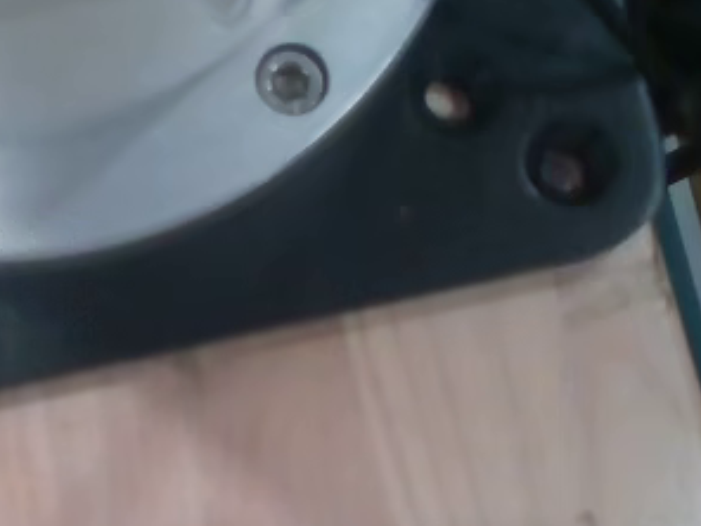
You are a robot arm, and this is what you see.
Query: Looking from the camera, how much further away is the spot at (434, 420) than the spot at (39, 280)?
a) 24 mm b) 8 mm c) 14 mm d) 5 mm
Result: a
Query: Estimate the real-world distance between the spot at (280, 306) and the spot at (39, 280).
Result: 29 mm
Query: Compute the depth of the spot at (410, 266) in camera coordinates.
a) 183 mm b) 285 mm
Result: a
Query: Which one is more in the foreground, the spot at (280, 306) or the spot at (238, 98)?
a) the spot at (238, 98) b) the spot at (280, 306)
Result: a
Query: Depth of the spot at (382, 335) from the viewer?
a) 186 mm b) 95 mm
Result: a
Query: In this picture, how far from the camera is the spot at (425, 302)?
a) 47 mm b) 24 mm c) 94 mm d) 188 mm
Result: d
